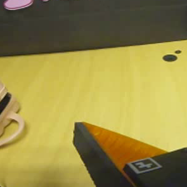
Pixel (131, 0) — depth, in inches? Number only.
25.1

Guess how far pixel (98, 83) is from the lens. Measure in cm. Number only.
66.4

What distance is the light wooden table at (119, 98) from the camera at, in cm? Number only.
60.3

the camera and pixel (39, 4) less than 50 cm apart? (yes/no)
no

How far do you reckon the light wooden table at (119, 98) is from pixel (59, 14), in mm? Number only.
415

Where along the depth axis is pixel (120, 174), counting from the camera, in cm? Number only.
9.3

